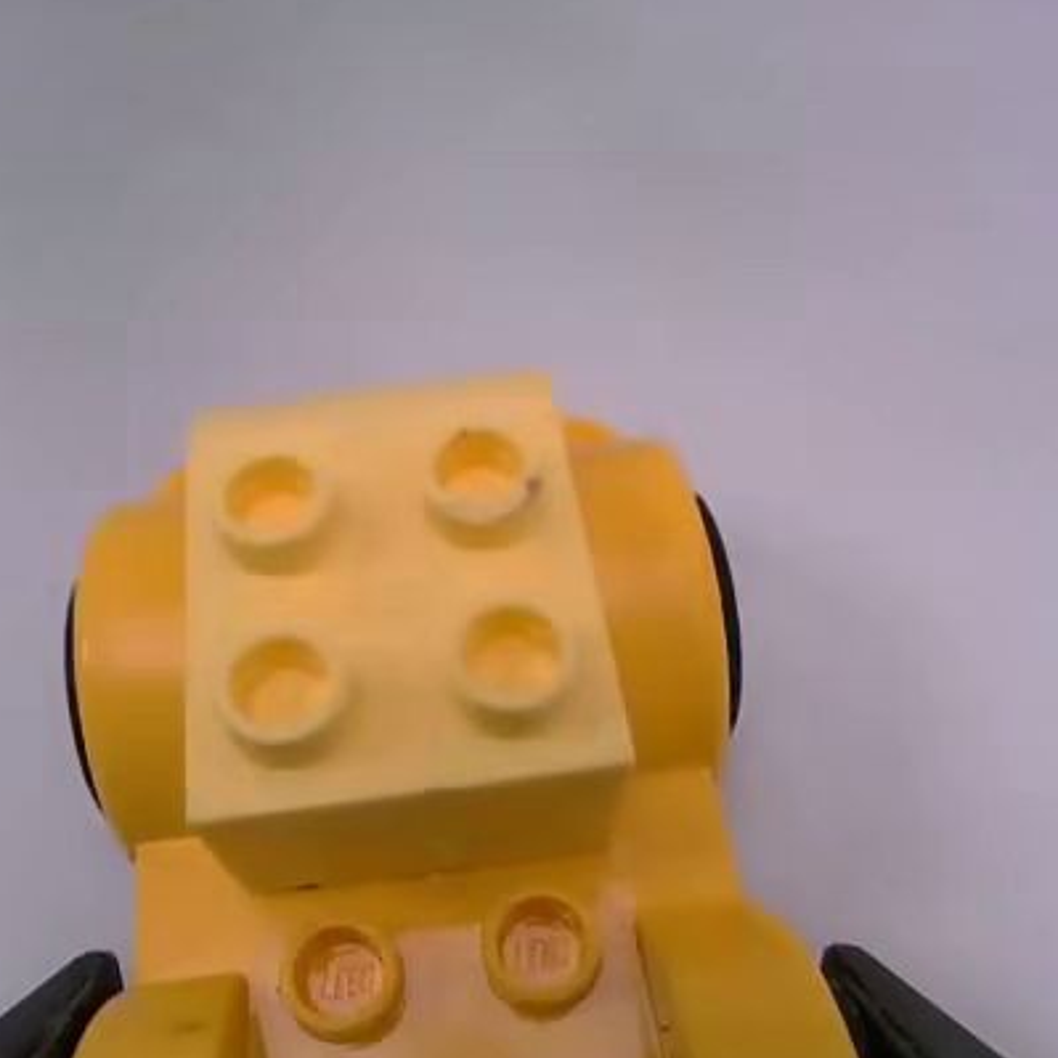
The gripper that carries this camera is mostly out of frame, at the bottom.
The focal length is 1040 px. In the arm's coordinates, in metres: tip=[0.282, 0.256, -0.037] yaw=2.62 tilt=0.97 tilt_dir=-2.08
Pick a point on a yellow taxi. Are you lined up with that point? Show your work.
Yellow taxi: at (412, 605)
Going straight down, the gripper lands at: (477, 1011)
Offset right in the image ≈ -0.004 m
Offset up in the image ≈ 0.025 m
Image right, in the arm's axes = (cos(yaw), sin(yaw)) = (cos(2.62), sin(2.62)) = (-0.867, 0.498)
Image up, in the arm's axes = (-sin(yaw), cos(yaw)) = (-0.498, -0.867)
Move = offset right × image right + offset up × image up = -0.004 × (-0.867, 0.498) + 0.025 × (-0.498, -0.867) = (-0.009, -0.024) m
Goal = tip + move = (0.282, 0.256) + (-0.009, -0.024) = (0.273, 0.232) m
Distance to move = √((-0.009)² + (-0.024)²) = 0.026 m
Lined up (within 0.02 m)? 0.026 ≥ 0.02, so no
